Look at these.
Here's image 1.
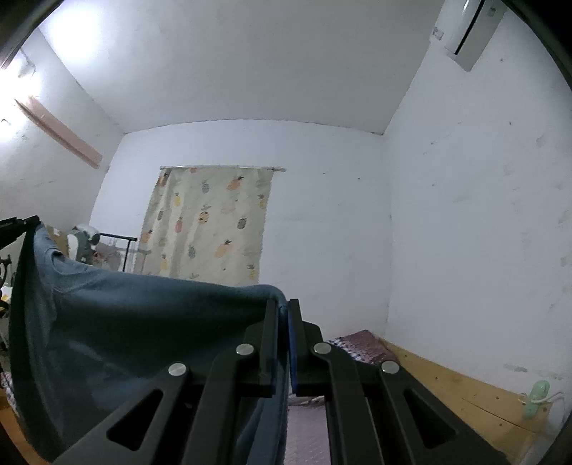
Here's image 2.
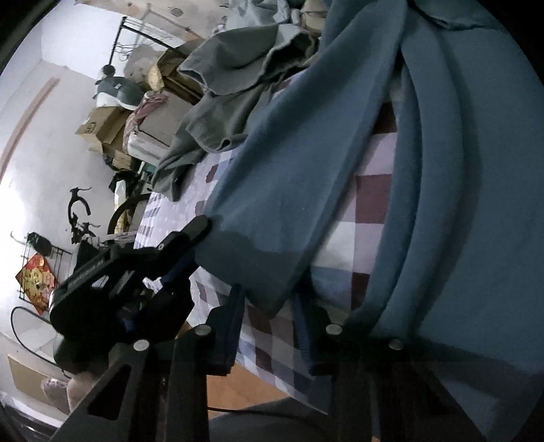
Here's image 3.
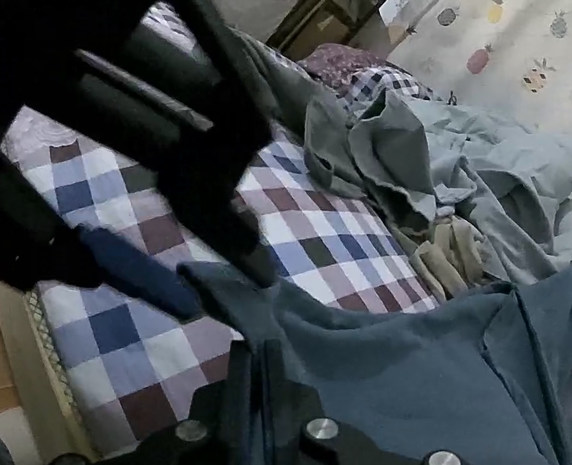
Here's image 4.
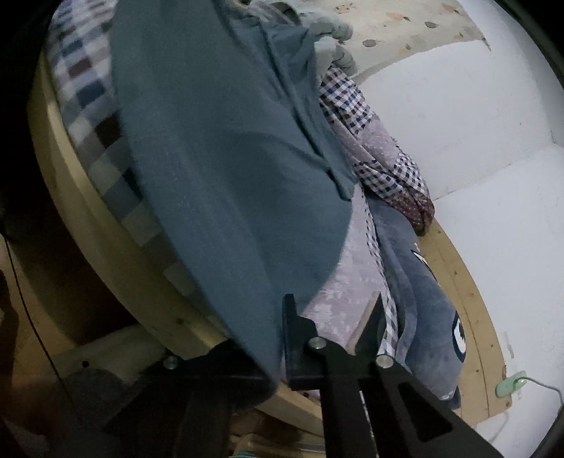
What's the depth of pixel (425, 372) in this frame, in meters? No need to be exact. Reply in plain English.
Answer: That's 0.3 metres.
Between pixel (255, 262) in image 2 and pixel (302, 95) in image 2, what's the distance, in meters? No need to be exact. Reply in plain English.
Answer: That's roughly 0.1 metres.
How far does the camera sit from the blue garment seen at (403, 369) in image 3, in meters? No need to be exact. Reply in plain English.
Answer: Roughly 0.2 metres from the viewpoint.
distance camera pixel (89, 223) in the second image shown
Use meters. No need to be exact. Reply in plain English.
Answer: Roughly 1.1 metres from the viewpoint.
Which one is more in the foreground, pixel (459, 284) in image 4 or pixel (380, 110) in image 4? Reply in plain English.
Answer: It's pixel (459, 284) in image 4.
